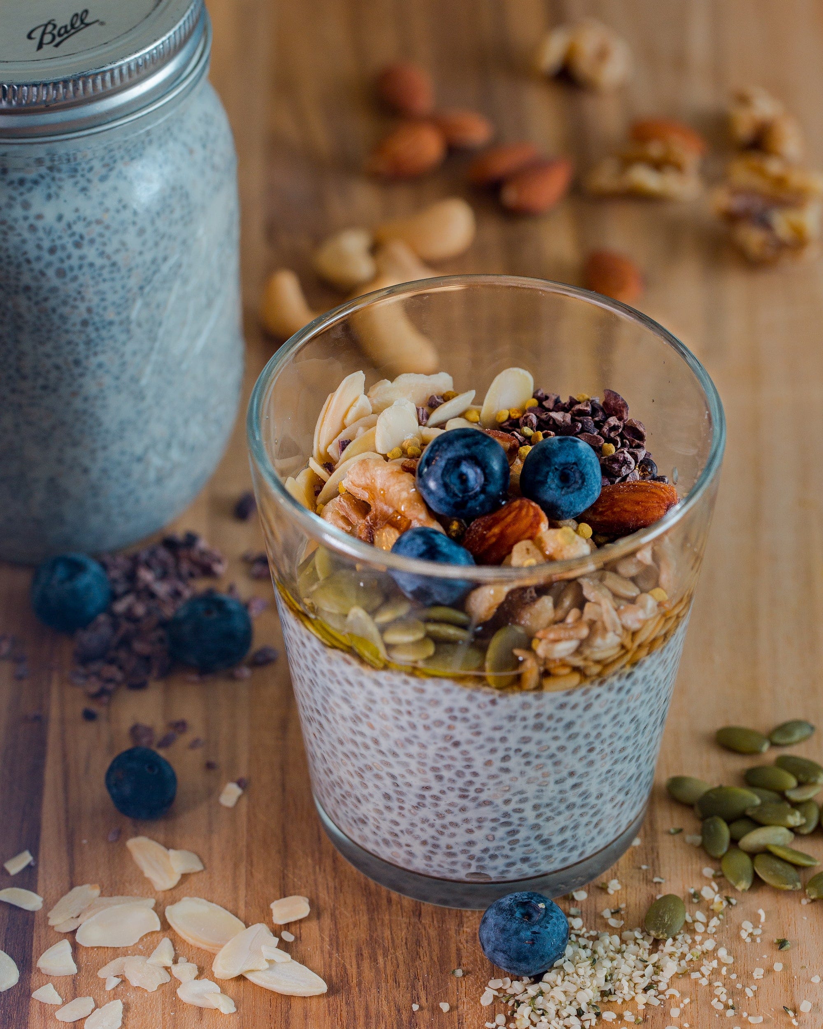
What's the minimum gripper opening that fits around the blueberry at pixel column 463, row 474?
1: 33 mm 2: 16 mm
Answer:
2
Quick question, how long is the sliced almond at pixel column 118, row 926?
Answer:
16 mm
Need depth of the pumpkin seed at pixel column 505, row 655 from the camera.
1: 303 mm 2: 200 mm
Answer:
1
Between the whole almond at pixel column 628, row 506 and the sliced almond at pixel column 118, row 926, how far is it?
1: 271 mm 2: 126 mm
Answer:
2
